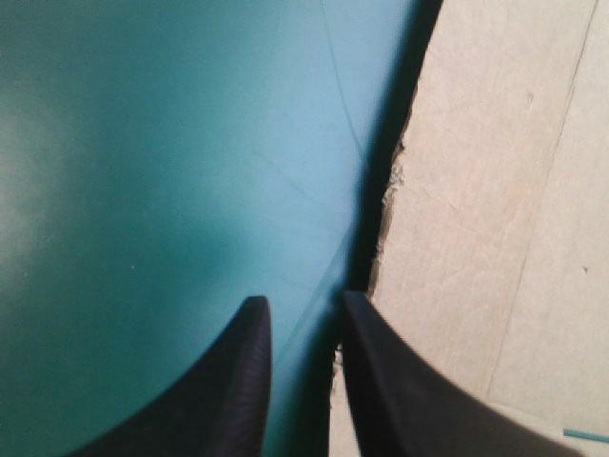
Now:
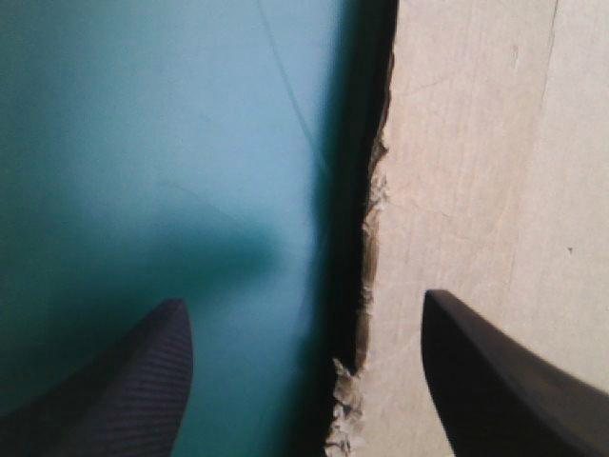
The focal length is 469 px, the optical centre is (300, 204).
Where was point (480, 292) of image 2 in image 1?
[485, 280]
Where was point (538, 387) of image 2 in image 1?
on the gripper
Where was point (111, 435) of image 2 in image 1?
on the gripper
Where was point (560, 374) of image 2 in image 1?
on the gripper
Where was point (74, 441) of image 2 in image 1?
on the gripper
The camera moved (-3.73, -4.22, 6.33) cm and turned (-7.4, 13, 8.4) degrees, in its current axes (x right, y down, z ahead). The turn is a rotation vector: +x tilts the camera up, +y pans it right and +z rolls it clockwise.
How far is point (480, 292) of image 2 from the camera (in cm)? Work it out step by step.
In image 1: (485, 280)
Lens distortion: small
Without the rotation = (485, 280) rotated by (7.4, -13, -8.4) degrees = (374, 198)
Parallax in x = 374 − 480 = -106 px
Pixels from centre = 374 − 300 = 74 px
Depth = (focal length × move right − pixels from centre × move ahead) / parallax = (469 × (-3.73) − 74 × 6.33) / (-106) = (-1749.37 − 468.42) / (-106) = -2217.79 / (-106) = 20.9 cm
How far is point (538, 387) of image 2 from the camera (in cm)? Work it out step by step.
In image 1: it moves with the camera, so can't triangulate
Depth ≈ 7.4 cm
